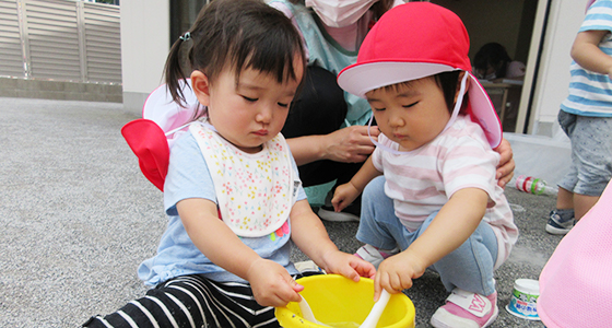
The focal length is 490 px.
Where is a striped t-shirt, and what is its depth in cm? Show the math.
Pixel: (446, 177)
Edge pixels: (375, 150), (509, 207)
Size in pixels = √((509 − 375)² + (207 − 150)²) = 146 px
Actual size ≈ 25.2 cm
Depth = focal length × actual size / size in pixels = 490 × 25.2 / 146 = 84.6 cm
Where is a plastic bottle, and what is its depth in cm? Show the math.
Pixel: (533, 186)
Edge pixels: (515, 182), (556, 191)
Size in pixels = √((556 − 515)² + (191 − 182)²) = 42 px
Actual size ≈ 16.3 cm
Depth = focal length × actual size / size in pixels = 490 × 16.3 / 42 = 190.2 cm
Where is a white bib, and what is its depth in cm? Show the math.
Pixel: (249, 182)
Edge pixels: (199, 121), (282, 224)
Size in pixels = √((282 − 199)² + (224 − 121)²) = 132 px
Actual size ≈ 21.6 cm
Depth = focal length × actual size / size in pixels = 490 × 21.6 / 132 = 80.2 cm
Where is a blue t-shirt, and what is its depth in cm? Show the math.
Pixel: (179, 241)
Edge pixels: (171, 151), (230, 280)
Size in pixels = √((230 − 171)² + (280 − 151)²) = 142 px
Actual size ≈ 22.2 cm
Depth = focal length × actual size / size in pixels = 490 × 22.2 / 142 = 76.6 cm
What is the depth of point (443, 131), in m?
0.84
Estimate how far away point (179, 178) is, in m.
0.74
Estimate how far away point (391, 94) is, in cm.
80.8
